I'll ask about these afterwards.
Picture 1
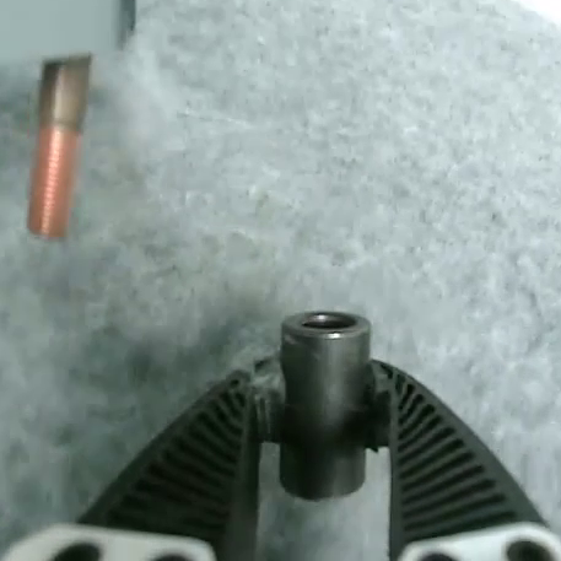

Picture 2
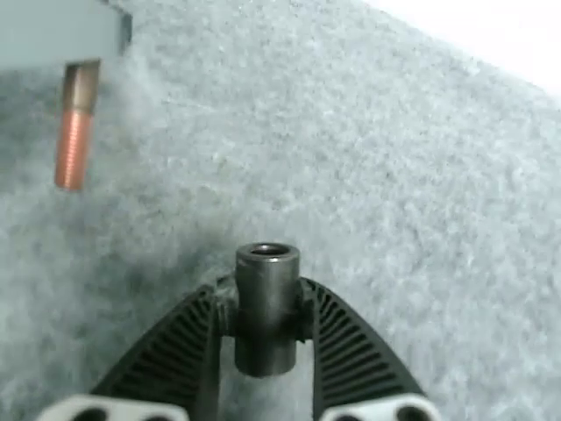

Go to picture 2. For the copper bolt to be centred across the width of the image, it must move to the right.
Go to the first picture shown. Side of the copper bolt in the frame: left.
